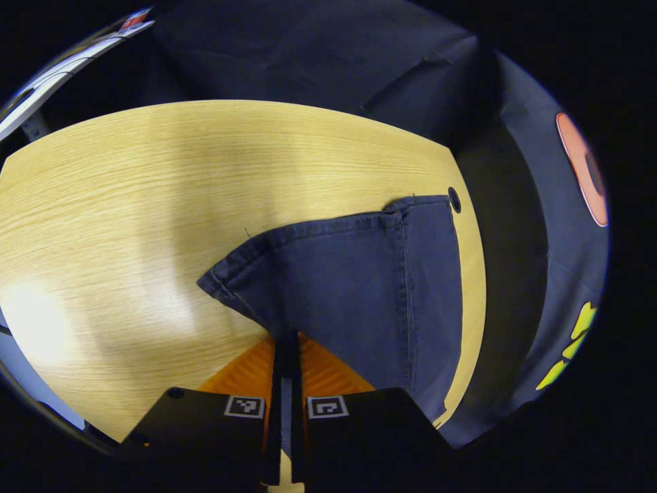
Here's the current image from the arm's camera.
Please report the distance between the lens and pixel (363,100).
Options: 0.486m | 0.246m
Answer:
0.486m
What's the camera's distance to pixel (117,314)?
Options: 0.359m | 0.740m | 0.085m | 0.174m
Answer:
0.085m
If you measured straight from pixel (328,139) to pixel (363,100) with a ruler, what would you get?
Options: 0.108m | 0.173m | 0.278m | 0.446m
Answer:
0.446m
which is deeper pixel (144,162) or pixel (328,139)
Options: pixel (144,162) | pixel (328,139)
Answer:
pixel (328,139)
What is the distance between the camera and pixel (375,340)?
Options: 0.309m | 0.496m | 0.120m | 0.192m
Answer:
0.192m
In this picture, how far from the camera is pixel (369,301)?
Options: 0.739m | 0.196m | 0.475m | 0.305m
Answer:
0.196m
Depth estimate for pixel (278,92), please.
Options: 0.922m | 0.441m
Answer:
0.441m
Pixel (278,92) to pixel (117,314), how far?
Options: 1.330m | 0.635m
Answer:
0.635m
